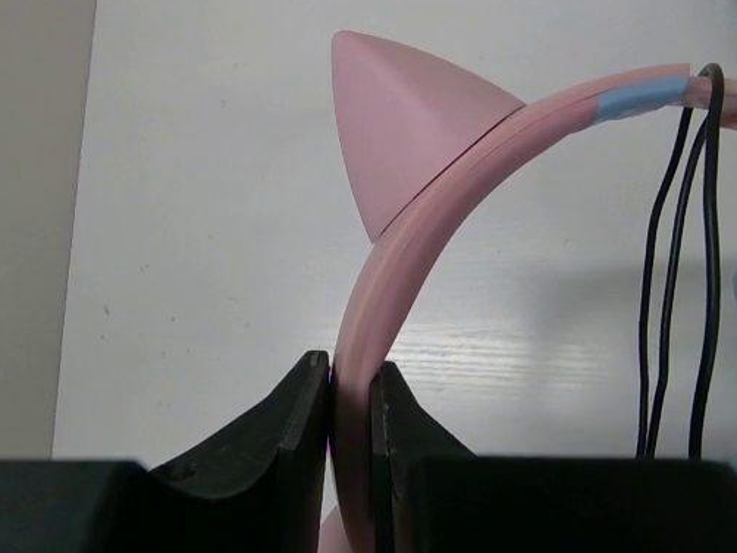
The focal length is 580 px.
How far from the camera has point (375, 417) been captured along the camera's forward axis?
0.334ft

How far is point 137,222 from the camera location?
49.6cm

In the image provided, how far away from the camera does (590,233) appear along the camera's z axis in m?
0.364

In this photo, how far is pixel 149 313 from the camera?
0.474 meters

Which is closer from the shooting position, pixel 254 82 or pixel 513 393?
pixel 513 393

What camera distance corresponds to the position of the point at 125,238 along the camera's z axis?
1.629 feet

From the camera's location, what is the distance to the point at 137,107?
52.0 cm

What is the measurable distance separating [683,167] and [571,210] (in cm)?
7.0

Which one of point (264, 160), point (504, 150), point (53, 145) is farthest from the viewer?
point (53, 145)

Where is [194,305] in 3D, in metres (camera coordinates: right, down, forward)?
(-0.138, 0.024, 0.459)

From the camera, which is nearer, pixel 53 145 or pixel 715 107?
pixel 715 107

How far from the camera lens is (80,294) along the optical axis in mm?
503

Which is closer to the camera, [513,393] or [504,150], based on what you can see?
[504,150]

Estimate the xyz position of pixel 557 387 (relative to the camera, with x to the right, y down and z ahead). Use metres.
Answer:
(0.117, 0.069, 0.354)

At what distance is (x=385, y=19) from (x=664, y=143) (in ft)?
0.731

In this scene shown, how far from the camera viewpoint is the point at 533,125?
0.122 meters

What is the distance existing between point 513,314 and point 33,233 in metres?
0.394

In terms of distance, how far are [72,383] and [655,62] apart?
0.506 meters

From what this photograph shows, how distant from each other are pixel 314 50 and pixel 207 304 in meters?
0.218

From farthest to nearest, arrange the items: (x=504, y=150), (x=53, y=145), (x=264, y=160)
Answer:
(x=53, y=145)
(x=264, y=160)
(x=504, y=150)

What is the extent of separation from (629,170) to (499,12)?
0.490 ft

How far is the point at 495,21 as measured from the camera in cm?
41.5

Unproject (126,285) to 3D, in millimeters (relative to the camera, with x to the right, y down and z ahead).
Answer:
(-204, 8, 487)
